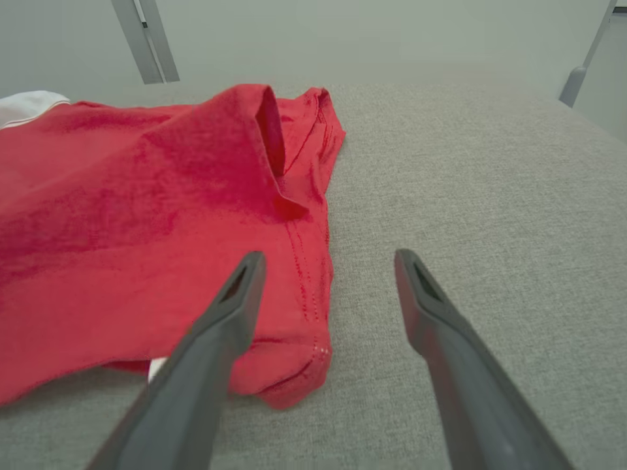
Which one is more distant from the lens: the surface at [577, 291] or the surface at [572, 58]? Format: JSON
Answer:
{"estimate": "surface at [572, 58]"}
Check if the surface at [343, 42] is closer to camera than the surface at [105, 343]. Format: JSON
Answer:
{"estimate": false}
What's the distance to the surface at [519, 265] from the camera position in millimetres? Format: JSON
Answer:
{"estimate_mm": 180}
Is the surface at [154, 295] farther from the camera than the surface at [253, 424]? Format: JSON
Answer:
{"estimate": true}
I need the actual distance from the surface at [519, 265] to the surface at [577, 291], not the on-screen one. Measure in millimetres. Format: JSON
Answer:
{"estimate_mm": 30}
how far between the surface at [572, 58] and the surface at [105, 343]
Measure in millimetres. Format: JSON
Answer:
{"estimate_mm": 1038}
